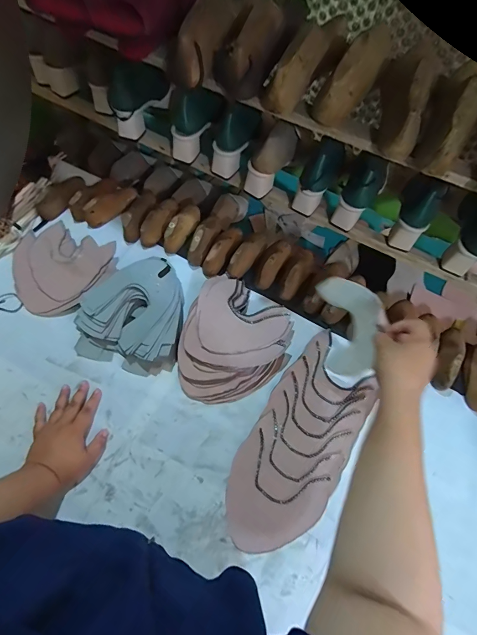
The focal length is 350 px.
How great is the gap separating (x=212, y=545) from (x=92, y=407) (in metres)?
0.307

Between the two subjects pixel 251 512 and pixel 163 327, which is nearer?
pixel 251 512

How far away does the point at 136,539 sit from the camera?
410mm

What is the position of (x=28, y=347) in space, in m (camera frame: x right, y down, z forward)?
(-0.408, 0.059, 0.671)

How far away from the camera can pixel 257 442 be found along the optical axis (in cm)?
61.3

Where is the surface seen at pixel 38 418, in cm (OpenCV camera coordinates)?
(-35.0, 17.7, 60.6)

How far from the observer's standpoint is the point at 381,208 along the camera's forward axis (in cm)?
105.7

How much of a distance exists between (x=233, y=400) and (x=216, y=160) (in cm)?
48.2

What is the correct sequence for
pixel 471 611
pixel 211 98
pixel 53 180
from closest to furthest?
pixel 471 611 < pixel 211 98 < pixel 53 180

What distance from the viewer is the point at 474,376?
65.6 centimetres

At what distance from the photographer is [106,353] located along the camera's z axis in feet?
2.191

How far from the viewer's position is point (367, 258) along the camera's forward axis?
0.935 metres

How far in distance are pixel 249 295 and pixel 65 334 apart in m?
0.376

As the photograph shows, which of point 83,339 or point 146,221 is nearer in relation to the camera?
point 83,339

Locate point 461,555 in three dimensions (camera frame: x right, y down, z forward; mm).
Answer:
(362, 386, 561)

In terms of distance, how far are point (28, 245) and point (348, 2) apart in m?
0.823

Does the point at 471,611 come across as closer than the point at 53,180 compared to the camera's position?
Yes

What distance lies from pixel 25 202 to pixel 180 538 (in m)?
0.765

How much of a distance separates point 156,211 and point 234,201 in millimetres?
247

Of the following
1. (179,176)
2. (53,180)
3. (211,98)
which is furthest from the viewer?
(179,176)

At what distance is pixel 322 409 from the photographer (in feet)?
2.105

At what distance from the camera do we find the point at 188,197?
88.7cm

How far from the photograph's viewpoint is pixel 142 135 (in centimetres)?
76.5
